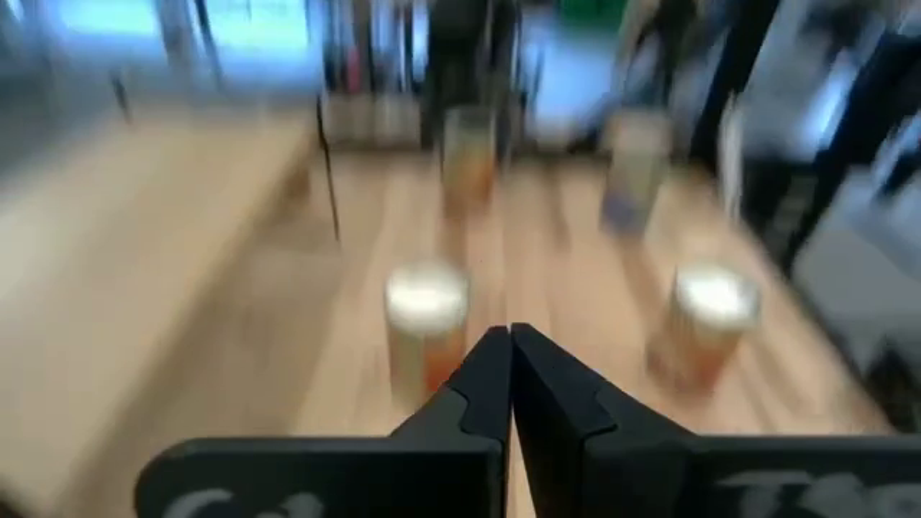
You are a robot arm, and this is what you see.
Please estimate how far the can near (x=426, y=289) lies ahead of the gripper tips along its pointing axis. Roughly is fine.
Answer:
Approx. 22 cm.
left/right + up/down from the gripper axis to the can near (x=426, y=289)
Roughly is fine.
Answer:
Move 4 cm left and 8 cm down.
